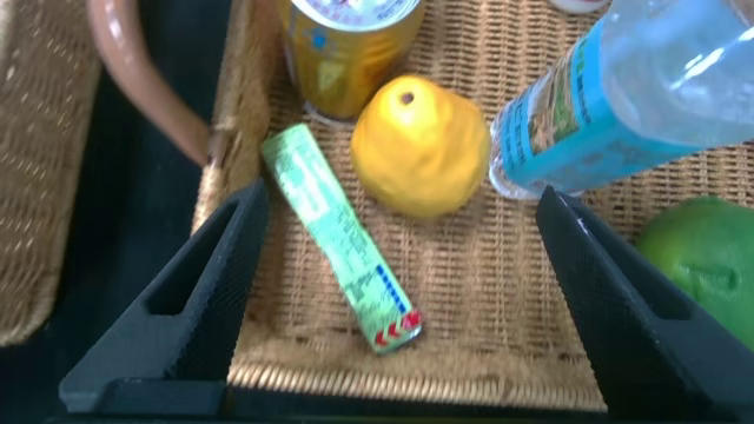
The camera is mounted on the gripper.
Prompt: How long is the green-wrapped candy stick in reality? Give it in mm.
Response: 131 mm

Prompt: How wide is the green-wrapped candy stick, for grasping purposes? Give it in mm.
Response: 24 mm

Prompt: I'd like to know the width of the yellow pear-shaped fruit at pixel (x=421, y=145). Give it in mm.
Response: 65 mm

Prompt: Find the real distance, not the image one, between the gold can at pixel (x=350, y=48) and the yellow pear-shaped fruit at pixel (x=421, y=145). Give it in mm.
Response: 49 mm

